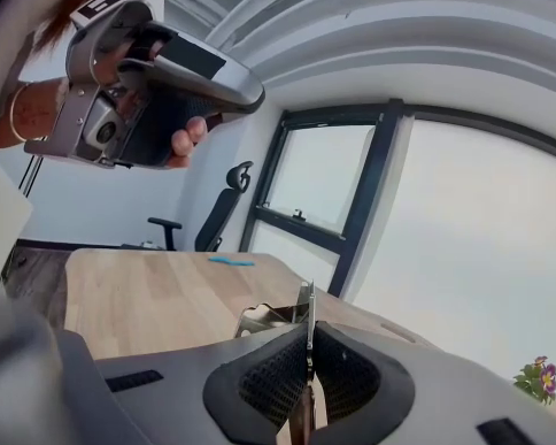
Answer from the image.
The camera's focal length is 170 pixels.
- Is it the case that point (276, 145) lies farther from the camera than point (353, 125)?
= yes
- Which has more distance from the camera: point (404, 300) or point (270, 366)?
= point (404, 300)
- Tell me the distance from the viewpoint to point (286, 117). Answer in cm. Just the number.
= 136.9
